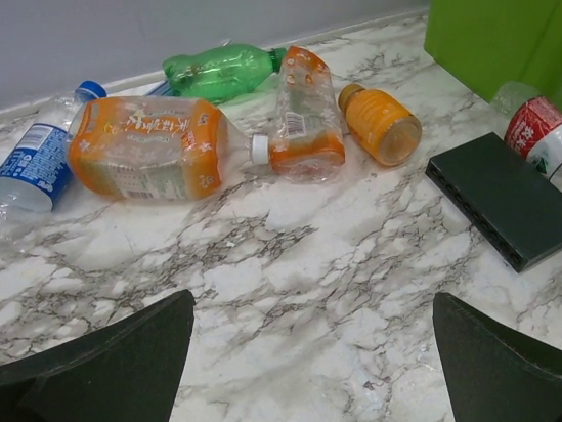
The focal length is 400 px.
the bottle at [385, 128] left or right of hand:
right
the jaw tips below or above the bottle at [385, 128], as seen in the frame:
below
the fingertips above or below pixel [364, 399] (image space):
above
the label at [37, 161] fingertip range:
39.7 centimeters
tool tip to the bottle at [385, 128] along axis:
30.0 centimeters
